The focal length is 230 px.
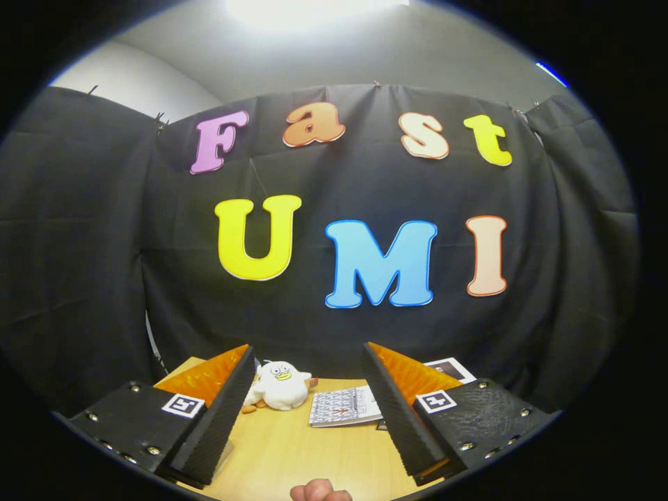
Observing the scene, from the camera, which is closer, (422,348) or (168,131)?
(422,348)

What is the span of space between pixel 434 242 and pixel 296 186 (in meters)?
0.519

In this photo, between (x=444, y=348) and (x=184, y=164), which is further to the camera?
(x=184, y=164)

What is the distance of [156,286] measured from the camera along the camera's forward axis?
83.9cm

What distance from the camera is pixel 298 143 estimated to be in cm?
77.3

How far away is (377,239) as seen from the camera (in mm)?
729

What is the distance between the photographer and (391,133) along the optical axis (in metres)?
0.720

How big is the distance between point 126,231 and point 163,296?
40.9 centimetres

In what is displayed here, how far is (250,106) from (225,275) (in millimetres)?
874

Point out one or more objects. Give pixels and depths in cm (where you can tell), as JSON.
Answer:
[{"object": "patterned printed sheet", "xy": [344, 406], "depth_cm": 52.9}, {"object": "wooden table", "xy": [300, 453]}, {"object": "white plush duck", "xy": [281, 385], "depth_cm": 56.0}]

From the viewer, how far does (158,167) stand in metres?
0.845

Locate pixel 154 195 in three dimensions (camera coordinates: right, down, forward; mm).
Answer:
(-867, -330, 840)

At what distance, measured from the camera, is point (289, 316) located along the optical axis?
2.523 feet

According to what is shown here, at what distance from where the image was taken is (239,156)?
0.807 metres

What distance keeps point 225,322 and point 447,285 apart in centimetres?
84.9

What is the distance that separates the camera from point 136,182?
0.770 metres

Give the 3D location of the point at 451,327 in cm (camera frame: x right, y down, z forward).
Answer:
(42.6, 30.3, 69.6)
